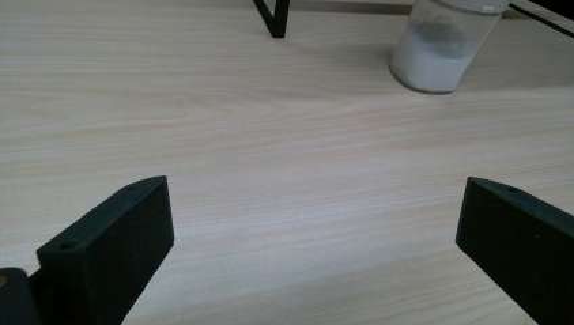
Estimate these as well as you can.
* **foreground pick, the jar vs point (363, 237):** Point (363, 237)
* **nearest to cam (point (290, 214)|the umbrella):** Umbrella not found
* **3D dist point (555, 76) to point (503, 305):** 33.4cm
